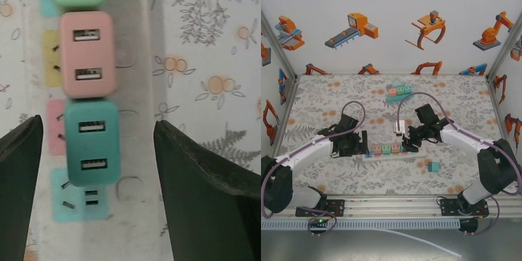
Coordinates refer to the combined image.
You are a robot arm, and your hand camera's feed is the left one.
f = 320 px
The side of the gripper that the power strip @ (136, 55) is on is the right.
Counting only the direction the gripper points, the power strip @ (136, 55) is ahead of the jaw tips by 0.058 metres.
The distance separating the teal plug @ (93, 142) from the fingertips is 0.008 metres.
